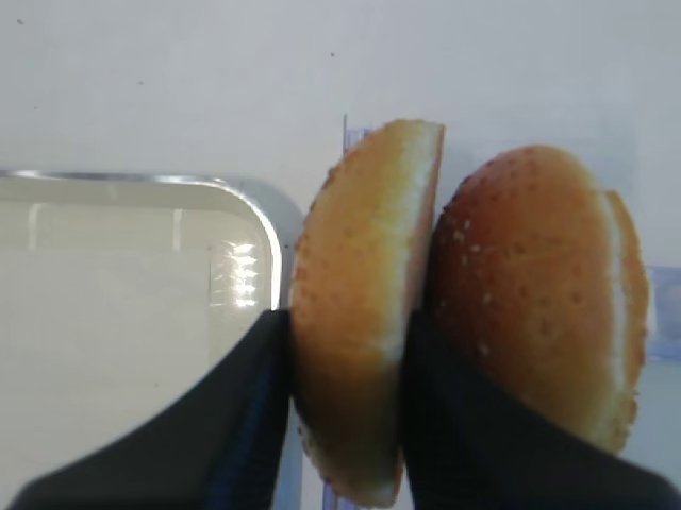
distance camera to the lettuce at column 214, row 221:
no lettuce visible
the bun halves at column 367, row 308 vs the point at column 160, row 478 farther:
the bun halves at column 367, row 308
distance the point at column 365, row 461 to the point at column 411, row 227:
5 cm
